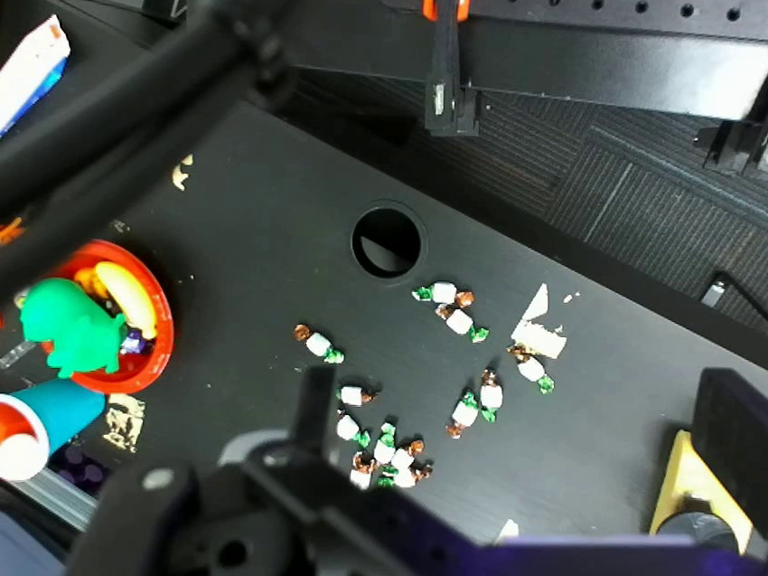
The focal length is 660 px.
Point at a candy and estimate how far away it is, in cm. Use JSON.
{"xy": [310, 336], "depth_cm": 72.1}
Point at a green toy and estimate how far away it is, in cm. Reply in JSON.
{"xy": [65, 318], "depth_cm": 66.9}
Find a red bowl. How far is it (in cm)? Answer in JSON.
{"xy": [142, 366], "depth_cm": 73.5}
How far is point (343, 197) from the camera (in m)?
0.674
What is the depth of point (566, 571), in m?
0.090
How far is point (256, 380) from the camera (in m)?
0.756
